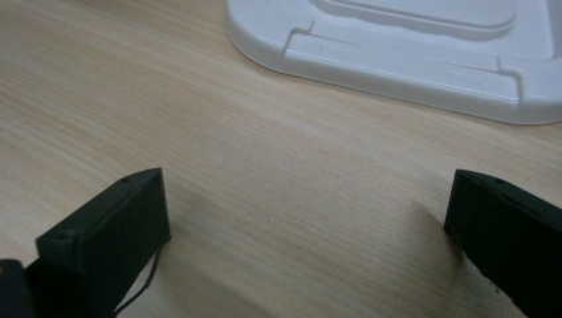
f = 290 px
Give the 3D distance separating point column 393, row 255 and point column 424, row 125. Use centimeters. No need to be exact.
Roughly 5 centimeters.
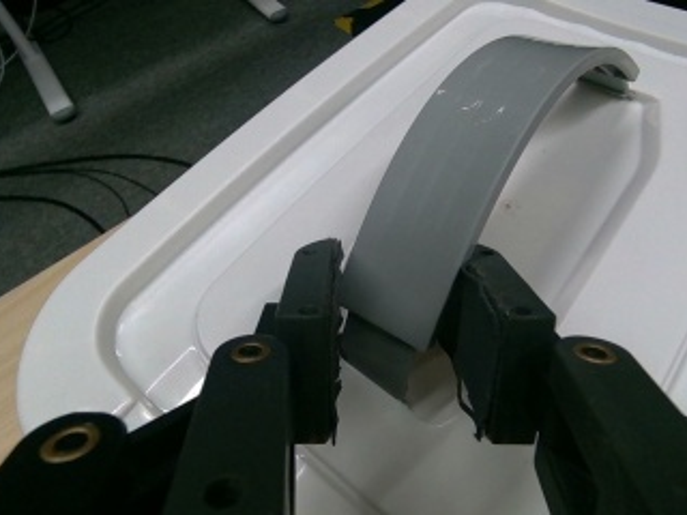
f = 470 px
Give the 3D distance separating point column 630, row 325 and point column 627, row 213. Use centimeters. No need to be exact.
Roughly 5 centimeters.
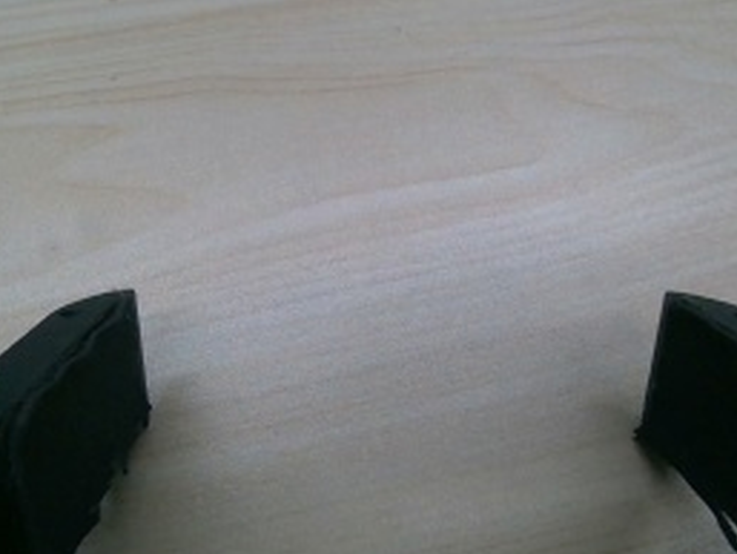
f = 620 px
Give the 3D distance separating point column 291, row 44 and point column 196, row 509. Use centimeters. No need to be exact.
Roughly 10 centimeters.
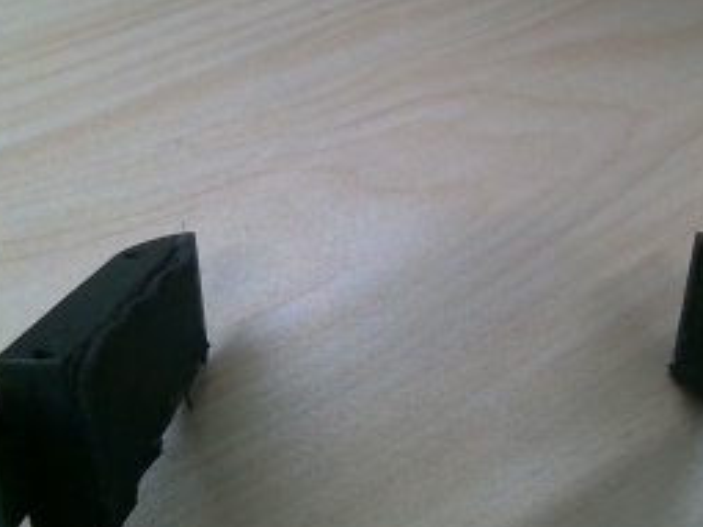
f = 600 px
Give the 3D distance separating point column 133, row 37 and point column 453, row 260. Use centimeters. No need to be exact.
Roughly 9 centimeters.
